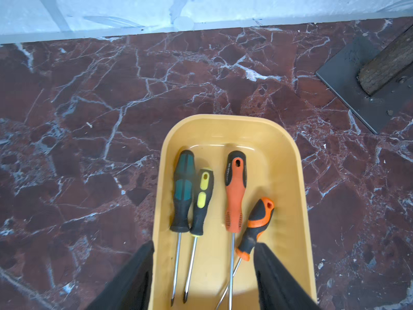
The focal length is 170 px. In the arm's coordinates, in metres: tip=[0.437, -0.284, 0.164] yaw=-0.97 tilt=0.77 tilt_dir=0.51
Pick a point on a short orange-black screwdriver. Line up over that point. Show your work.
Short orange-black screwdriver: at (256, 228)
Where the gripper would land: (194, 229)
Gap right in the image ≈ 0.081 m
Gap up in the image ≈ 0.000 m
Image right, in the arm's axes = (cos(yaw), sin(yaw)) = (cos(-0.97), sin(-0.97)) = (0.565, -0.825)
Image up, in the arm's axes = (-sin(yaw), cos(yaw)) = (0.825, 0.565)
Move = gap right × image right + gap up × image up = 0.081 × (0.565, -0.825) + 0.000 × (0.825, 0.565) = (0.046, -0.067) m
New position = tip + move = (0.437, -0.284) + (0.046, -0.067) = (0.483, -0.351) m
Distance to move = √(0.046² + (-0.067)²) = 0.081 m
Lined up before the move (within 0.02 m)? 0.081 ≥ 0.02, so no
